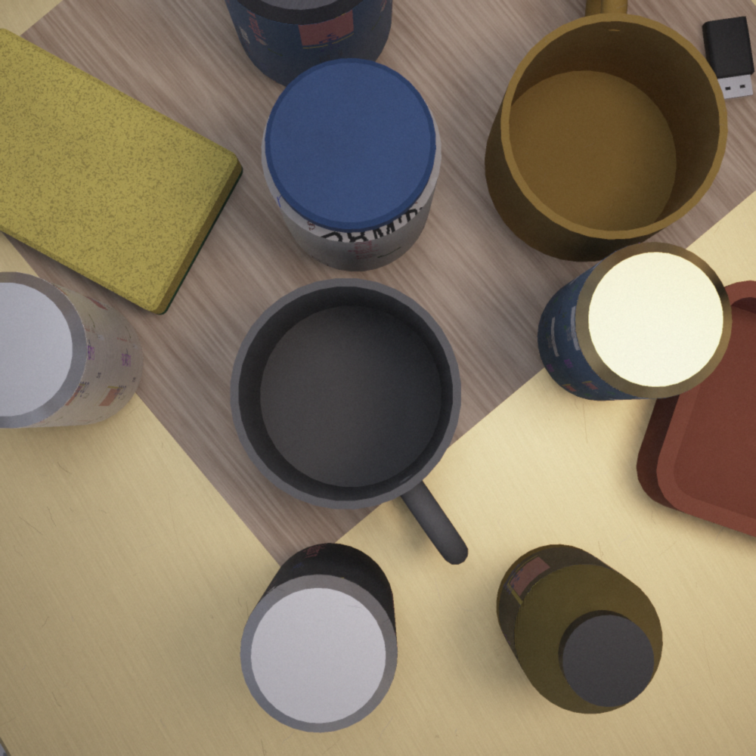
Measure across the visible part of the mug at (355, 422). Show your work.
Actual size ≈ 7.9 cm
Edges: (235, 428), (458, 418)
Size in pixels = √((458 - 235)² + (428 - 418)²) = 223 px
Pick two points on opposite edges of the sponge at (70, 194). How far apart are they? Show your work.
Actual size ≈ 7.2 cm
Edges: (40, 251), (125, 94)
Size in pixels = √((125 - 40)² + (251 - 94)²) = 179 px
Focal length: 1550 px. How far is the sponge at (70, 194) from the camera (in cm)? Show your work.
Distance from the camera = focal length × actual size / size in pixels = 1550 × 7.2 / 179 = 62.3 cm
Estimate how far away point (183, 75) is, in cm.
65.6
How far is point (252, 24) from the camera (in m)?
0.561
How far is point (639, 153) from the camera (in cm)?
65.1
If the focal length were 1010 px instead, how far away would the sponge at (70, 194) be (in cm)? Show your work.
Distance from the camera = focal length × actual size / size in pixels = 1010 × 7.2 / 179 = 40.6 cm
